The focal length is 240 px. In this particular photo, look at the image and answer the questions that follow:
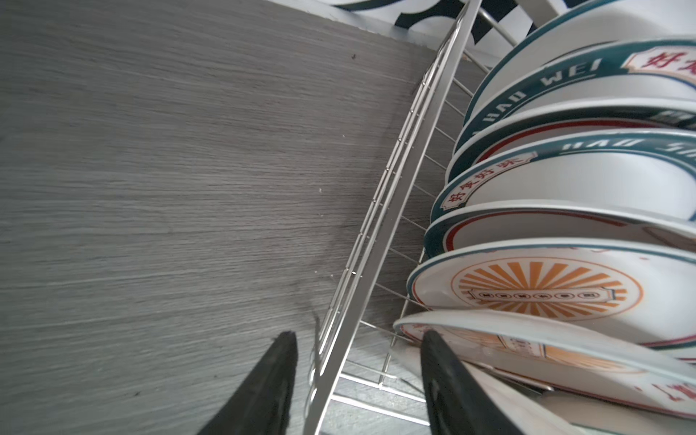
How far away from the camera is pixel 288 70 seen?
0.736ft

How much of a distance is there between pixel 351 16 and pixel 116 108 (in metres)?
0.231

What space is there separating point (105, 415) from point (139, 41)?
248mm

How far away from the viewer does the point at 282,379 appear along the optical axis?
7.9 centimetres

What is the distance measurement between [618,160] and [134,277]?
0.987ft

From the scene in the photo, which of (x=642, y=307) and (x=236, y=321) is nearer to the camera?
(x=642, y=307)

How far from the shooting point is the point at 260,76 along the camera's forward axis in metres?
0.215

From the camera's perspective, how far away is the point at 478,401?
62 millimetres

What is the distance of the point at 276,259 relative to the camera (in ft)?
0.677

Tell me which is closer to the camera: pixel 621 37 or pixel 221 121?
pixel 621 37

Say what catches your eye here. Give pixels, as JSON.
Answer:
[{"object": "sunburst plate", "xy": [546, 286]}]

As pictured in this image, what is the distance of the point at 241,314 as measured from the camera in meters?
0.193

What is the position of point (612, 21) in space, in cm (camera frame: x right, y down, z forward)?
(15.3, -10.4, 14.5)

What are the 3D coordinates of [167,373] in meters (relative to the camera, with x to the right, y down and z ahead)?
(-0.135, 0.110, 0.173)

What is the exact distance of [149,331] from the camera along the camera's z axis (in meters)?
0.171

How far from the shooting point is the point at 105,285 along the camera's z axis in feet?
0.542

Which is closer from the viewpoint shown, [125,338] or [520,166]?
[520,166]
